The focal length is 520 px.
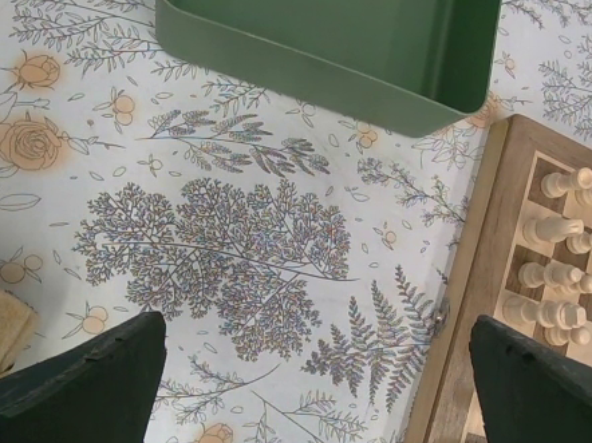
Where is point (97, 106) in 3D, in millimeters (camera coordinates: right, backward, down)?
(-107, -290, -62)

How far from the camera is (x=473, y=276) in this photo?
31.9cm

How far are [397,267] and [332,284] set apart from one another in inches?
1.77

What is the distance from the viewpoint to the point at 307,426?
30.2 cm

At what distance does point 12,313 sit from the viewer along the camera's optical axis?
224mm

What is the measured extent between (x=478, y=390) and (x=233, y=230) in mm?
193

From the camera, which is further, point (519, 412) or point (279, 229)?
point (279, 229)

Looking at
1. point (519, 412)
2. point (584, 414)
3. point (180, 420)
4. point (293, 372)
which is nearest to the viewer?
point (584, 414)

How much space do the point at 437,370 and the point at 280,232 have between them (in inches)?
5.07

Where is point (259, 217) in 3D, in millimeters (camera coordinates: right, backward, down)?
(-21, -308, -2)

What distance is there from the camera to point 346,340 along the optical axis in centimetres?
31.5

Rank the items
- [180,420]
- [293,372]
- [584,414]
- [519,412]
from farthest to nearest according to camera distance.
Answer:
1. [293,372]
2. [180,420]
3. [519,412]
4. [584,414]

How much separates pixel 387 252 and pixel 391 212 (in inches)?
1.02

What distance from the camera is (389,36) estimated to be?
0.34 m

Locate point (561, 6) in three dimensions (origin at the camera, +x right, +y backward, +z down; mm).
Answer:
(200, -391, -162)

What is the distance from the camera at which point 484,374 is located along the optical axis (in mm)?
129

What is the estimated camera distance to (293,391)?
30.2 cm

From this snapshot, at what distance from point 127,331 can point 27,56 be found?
0.703 ft

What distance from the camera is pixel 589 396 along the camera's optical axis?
3.14 inches

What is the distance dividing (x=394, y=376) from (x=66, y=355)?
0.25 metres

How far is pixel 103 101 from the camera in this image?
11.46 inches

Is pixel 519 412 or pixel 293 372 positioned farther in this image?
pixel 293 372

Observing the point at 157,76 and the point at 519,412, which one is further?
the point at 157,76
